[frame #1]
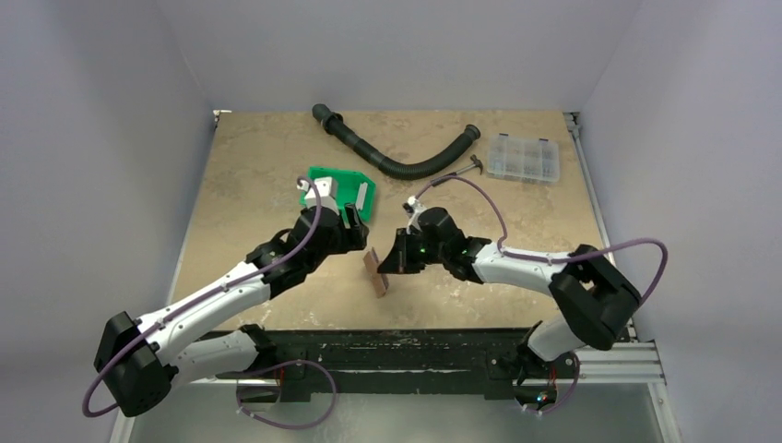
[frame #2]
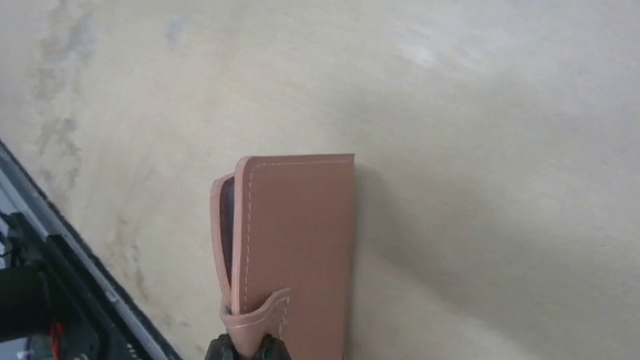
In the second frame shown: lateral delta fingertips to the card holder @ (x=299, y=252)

1.6 cm to the right

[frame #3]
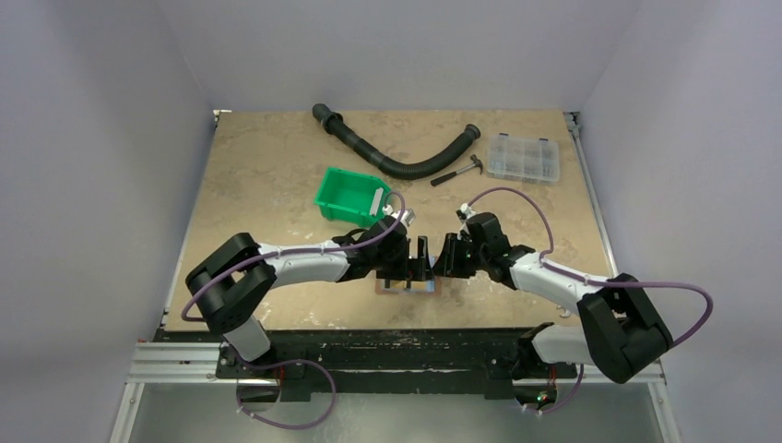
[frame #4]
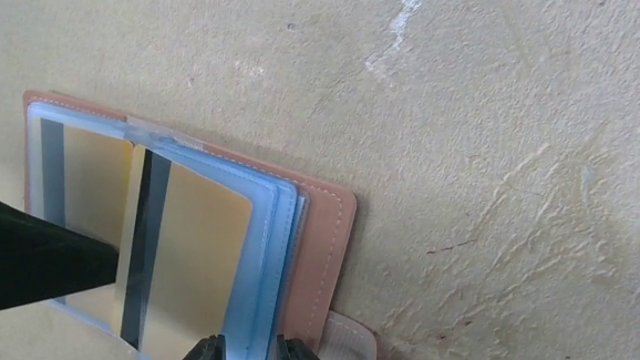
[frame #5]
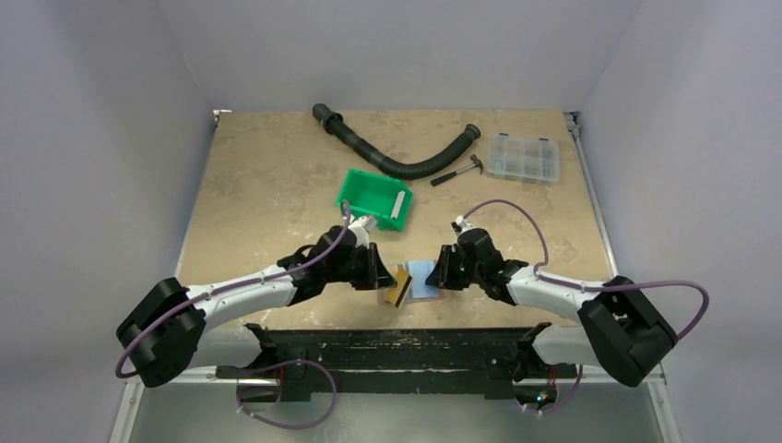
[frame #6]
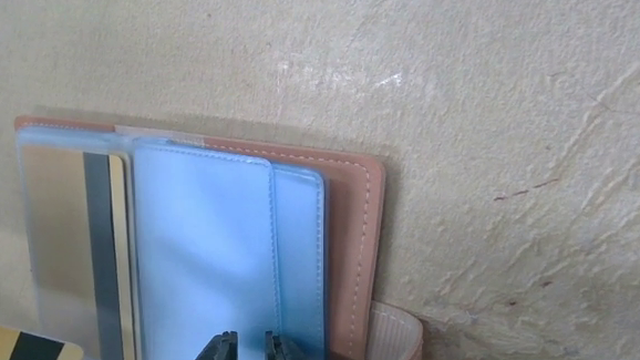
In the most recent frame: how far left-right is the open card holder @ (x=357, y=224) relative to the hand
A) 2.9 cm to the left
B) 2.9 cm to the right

B) 2.9 cm to the right

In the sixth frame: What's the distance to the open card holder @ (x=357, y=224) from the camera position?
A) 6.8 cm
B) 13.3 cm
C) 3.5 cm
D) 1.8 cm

B) 13.3 cm

